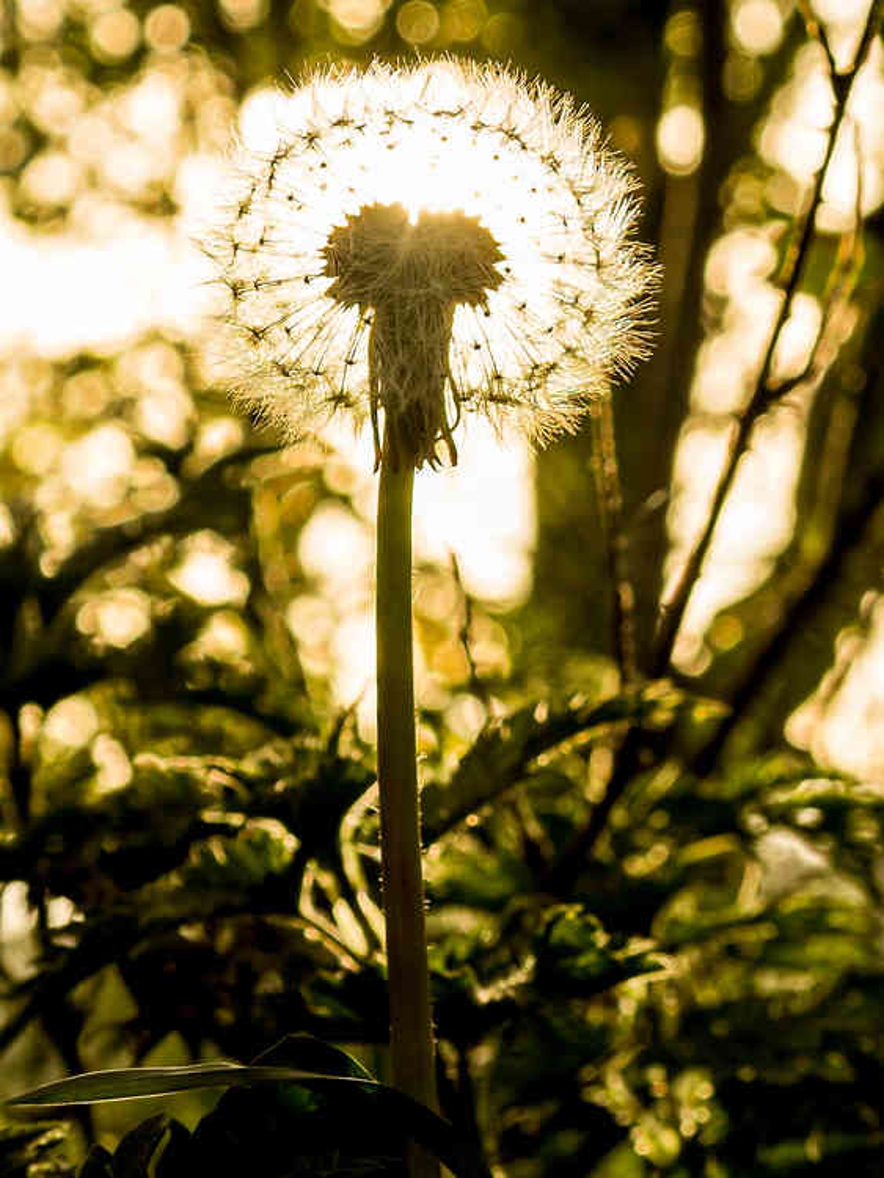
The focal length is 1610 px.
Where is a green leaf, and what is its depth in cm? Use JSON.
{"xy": [528, 745], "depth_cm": 19.5}
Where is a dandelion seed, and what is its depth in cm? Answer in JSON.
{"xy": [431, 258], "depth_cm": 17.6}
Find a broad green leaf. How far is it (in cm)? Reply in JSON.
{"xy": [164, 1082], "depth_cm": 15.4}
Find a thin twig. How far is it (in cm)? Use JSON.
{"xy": [614, 537], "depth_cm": 22.2}
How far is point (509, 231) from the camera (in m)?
0.19
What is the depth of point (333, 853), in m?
0.20
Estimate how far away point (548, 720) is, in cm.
19.6
